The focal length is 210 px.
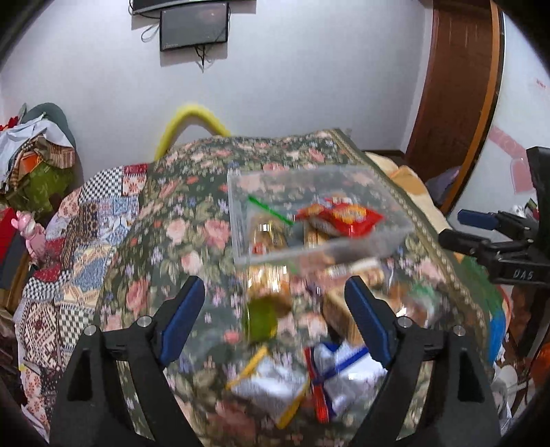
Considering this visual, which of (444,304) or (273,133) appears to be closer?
(444,304)

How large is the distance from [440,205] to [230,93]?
1734mm

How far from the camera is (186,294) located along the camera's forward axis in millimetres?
85

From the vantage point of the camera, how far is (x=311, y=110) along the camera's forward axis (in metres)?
1.426

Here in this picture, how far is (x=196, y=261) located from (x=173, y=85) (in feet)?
4.045

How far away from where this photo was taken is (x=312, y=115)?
1.453 meters

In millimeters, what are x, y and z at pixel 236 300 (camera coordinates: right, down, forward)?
(-53, 104, 265)

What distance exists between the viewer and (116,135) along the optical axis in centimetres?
101.0

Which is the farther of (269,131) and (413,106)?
(413,106)

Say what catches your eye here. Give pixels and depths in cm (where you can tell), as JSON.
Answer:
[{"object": "clear plastic bin", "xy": [378, 237]}, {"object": "green strip", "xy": [270, 210], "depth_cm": 31.4}, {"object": "red noodle-snack packet", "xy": [344, 218], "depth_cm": 25.3}, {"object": "floral cloth", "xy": [193, 220], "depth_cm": 33.6}]

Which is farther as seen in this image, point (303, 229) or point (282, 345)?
point (303, 229)

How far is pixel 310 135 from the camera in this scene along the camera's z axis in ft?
2.274

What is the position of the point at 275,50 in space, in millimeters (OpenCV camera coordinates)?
(-2, -1098, 1027)

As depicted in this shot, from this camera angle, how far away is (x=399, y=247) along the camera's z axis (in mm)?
320

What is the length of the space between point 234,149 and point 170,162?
0.220m

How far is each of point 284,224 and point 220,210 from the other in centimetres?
12.4

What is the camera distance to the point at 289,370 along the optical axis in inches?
7.46

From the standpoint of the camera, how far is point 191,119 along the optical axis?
117.1 cm
